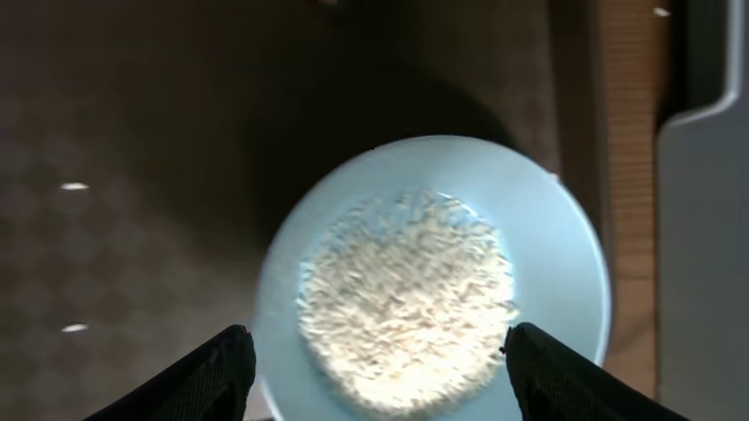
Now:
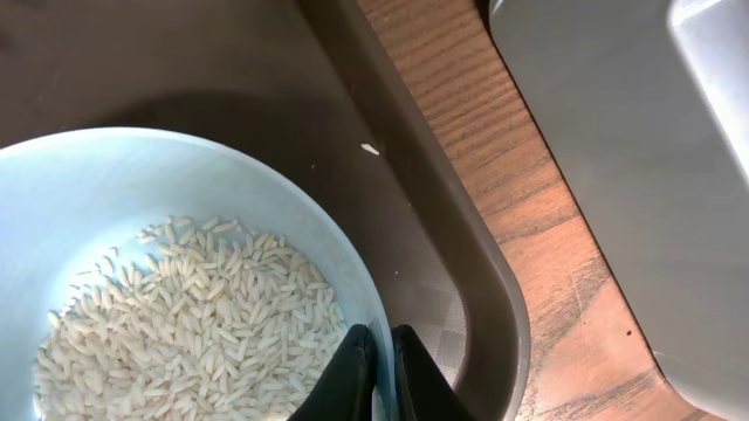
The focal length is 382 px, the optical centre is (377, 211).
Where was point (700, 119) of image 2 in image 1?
out of view
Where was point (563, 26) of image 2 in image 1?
[724, 164]
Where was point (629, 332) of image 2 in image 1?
[649, 367]
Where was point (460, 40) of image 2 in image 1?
[635, 131]
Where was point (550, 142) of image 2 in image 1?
[660, 225]
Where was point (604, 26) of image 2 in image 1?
out of view
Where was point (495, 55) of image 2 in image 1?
[650, 152]
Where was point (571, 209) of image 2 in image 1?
[650, 274]
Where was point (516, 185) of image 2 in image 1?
[626, 243]
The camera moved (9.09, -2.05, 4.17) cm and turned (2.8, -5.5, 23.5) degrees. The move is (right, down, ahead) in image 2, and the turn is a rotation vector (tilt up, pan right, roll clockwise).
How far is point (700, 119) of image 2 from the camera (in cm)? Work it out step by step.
Match in image 1: out of view, so can't triangulate
Estimated depth: about 8.5 cm
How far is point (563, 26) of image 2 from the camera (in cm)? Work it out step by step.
Match in image 1: (724, 164)
Lens distortion: small
With the camera's turn undone = (724, 164) rotated by (-2.8, 5.5, -23.5) degrees = (741, 26)
Shift in x = 741 - 563 = 178 px
Pixels from centre = 741 - 377 = 364 px
Depth = (focal length * move right - pixels from centre * move ahead) / shift = (382 * 9.09 - 364 * 4.17) / 178 = (3472.38 - 1517.88) / 178 = 1954.5 / 178 = 11.0 cm
